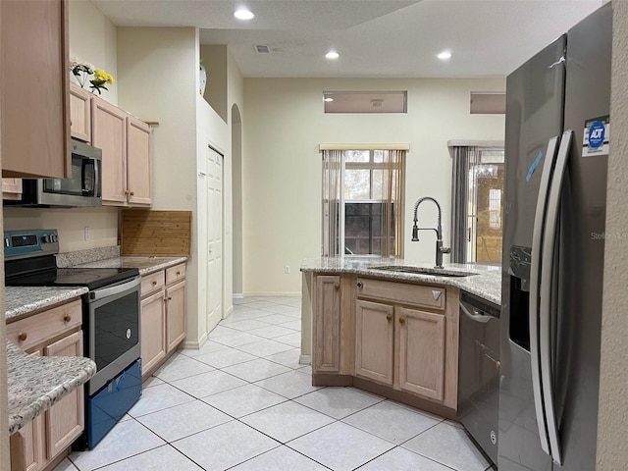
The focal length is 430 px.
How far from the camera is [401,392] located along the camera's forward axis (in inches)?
113

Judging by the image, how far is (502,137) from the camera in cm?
648

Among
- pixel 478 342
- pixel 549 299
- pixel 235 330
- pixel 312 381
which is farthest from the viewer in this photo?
pixel 235 330

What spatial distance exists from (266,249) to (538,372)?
5510 millimetres

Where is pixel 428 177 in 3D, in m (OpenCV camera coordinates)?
(1.72, -0.88, 6.50)

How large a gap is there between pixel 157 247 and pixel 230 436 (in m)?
2.06

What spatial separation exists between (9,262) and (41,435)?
1.04 m

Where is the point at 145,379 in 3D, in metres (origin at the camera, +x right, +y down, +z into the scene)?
(-1.25, 1.07, 3.21)

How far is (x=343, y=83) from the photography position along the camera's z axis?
6.46m

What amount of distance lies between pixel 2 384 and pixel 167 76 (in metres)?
3.82

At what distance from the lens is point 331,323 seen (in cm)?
309

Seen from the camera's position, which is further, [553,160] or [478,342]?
[478,342]

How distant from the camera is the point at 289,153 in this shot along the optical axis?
21.4 ft

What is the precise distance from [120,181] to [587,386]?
10.8 ft

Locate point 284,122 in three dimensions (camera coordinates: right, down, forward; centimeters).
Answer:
(-45, -170, 649)

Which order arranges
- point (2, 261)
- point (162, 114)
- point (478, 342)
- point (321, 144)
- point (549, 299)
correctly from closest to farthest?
1. point (2, 261)
2. point (549, 299)
3. point (478, 342)
4. point (162, 114)
5. point (321, 144)

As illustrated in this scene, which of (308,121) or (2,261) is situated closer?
(2,261)

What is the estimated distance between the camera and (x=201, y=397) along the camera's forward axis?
2.99 m

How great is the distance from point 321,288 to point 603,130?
7.26 feet

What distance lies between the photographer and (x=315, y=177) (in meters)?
6.53

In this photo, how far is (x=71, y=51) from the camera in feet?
10.4

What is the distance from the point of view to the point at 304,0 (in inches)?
132

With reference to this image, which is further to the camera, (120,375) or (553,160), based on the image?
(120,375)
